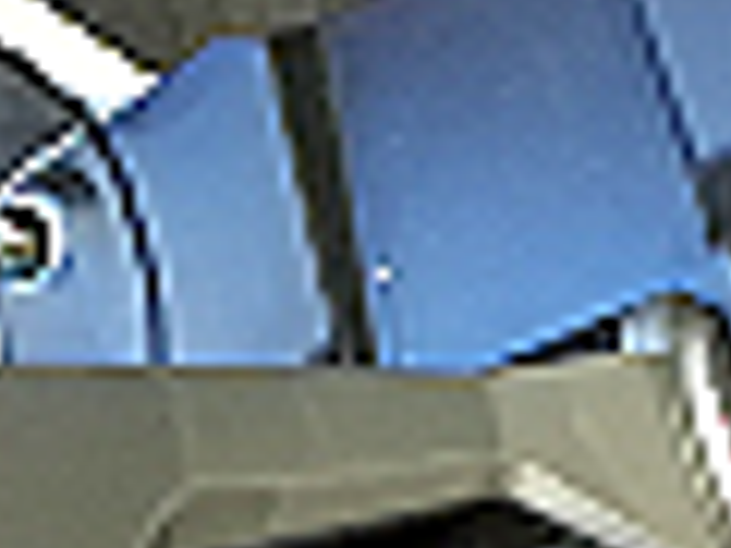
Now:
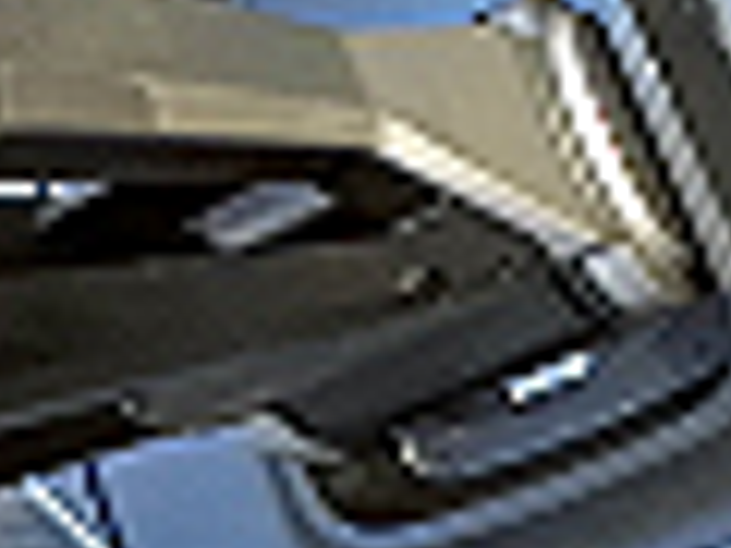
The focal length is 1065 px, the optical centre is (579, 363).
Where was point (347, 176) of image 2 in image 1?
[480, 517]
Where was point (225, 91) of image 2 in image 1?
[382, 475]
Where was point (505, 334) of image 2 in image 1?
out of view
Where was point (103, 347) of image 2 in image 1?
out of view
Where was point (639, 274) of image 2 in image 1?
out of view
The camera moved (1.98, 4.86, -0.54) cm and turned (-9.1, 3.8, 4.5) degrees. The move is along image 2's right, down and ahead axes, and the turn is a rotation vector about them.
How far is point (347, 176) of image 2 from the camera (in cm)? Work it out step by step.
In image 1: (480, 517)
Lens distortion: small
Without the rotation = (480, 517) rotated by (9.1, -3.8, -4.5) degrees = (415, 357)
Disparity in y = 357 - 176 = 181 px
Pixels from centre = 357 - 363 = -6 px
Depth = (focal length * move down - pixels from centre * move ahead) / disparity = (1065 * 4.86 - (-6) * (-0.54)) / 181 = (5175.9 - 3.24) / 181 = 5172.66 / 181 = 28.6 cm
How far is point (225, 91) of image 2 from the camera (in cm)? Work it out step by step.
In image 1: (382, 475)
Lens distortion: small
Without the rotation = (382, 475) rotated by (9.1, -3.8, -4.5) degrees = (312, 324)
Disparity in y = 324 - 91 = 233 px
Pixels from centre = 324 - 363 = -39 px
Depth = (focal length * move down - pixels from centre * move ahead) / disparity = (1065 * 4.86 - (-39) * (-0.54)) / 233 = (5175.9 - 21.06) / 233 = 5154.84 / 233 = 22.1 cm
